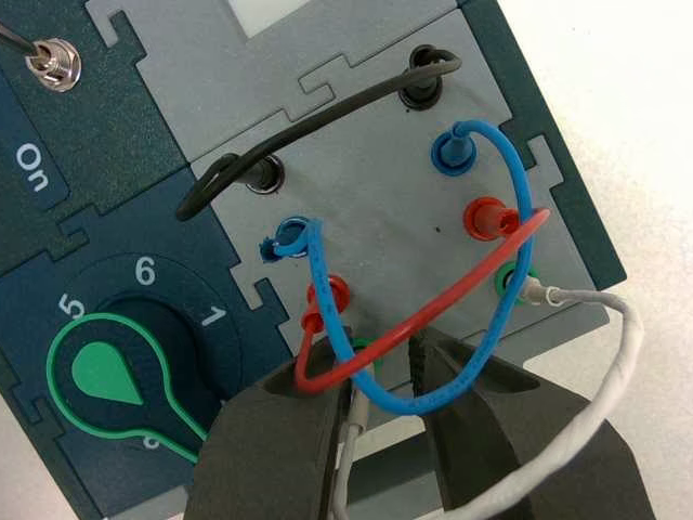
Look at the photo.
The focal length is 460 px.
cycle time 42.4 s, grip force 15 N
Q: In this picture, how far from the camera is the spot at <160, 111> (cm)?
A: 15.5 centimeters.
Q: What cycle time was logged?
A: 42.4 s
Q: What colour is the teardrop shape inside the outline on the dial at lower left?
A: The teardrop shape is green.
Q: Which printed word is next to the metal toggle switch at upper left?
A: The word "On"
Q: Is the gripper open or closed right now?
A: Slightly open, nearly closed
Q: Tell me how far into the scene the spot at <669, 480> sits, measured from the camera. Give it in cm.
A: 24.1 centimeters.
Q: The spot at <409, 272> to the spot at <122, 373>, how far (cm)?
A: 9.7 centimeters.
